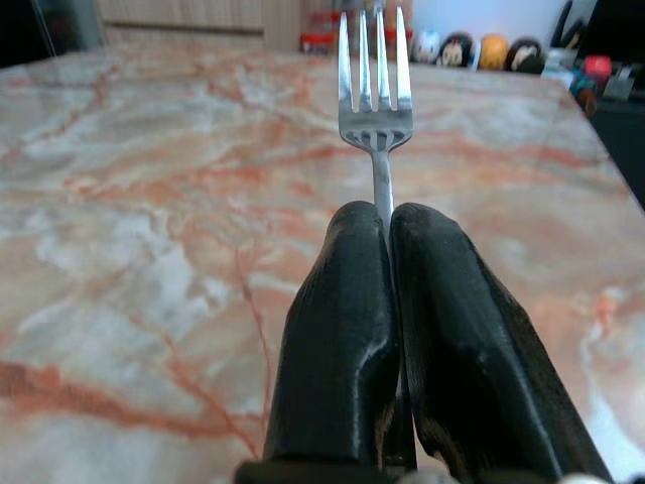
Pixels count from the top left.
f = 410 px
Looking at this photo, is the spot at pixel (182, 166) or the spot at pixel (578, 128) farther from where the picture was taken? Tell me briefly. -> The more distant is the spot at pixel (578, 128).
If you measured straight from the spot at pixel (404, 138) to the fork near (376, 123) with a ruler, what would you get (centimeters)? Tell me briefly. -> Roughly 1.0 cm in a straight line.
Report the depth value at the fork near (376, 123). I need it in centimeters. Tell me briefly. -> 12.7 cm.
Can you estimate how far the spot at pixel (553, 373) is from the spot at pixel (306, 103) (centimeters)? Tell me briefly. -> roughly 50.9 cm
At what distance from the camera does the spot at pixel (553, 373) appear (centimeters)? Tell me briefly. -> Somewhere near 6.2 cm.
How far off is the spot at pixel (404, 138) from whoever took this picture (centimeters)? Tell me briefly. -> Close to 12.4 cm.
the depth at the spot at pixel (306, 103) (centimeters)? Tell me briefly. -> Looks like 52.9 cm.
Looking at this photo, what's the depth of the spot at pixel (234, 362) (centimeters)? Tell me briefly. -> 19.3 cm or so.
